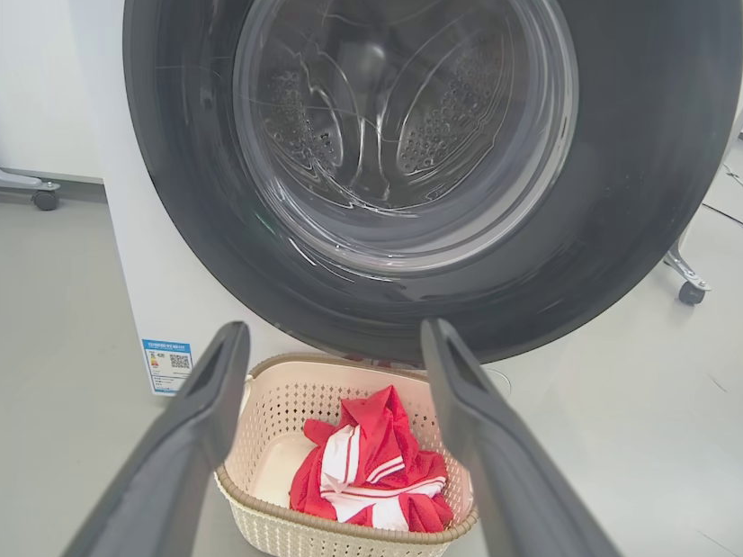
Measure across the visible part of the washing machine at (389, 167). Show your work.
Physical size ≈ 52.5 cm
Endpoints: (102, 167), (716, 167)
Size in pixels = 716 − 102 = 614 px
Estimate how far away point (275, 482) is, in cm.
53.5
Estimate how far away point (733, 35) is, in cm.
27.5
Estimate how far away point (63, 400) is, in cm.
62.5
